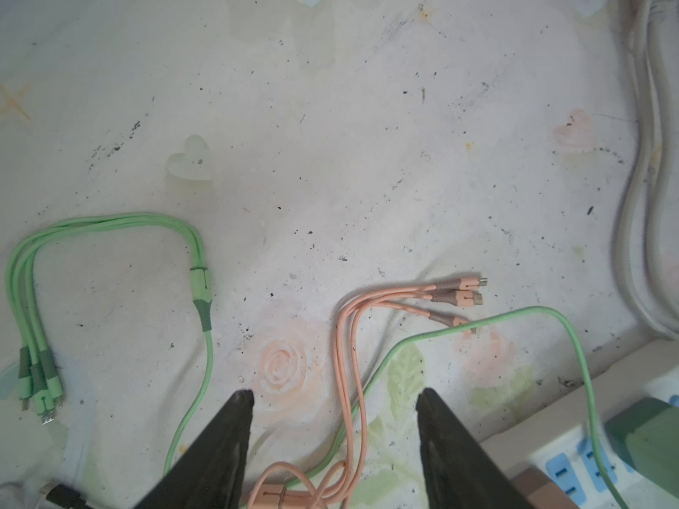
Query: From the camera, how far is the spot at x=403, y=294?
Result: 21.3 centimetres
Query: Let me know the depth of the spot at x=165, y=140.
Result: 20.9 centimetres
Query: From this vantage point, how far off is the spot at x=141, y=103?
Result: 20.8 centimetres
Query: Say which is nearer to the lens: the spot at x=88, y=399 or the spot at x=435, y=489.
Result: The spot at x=435, y=489
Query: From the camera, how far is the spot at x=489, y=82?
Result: 22.2 centimetres
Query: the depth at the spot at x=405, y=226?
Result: 21.8 centimetres
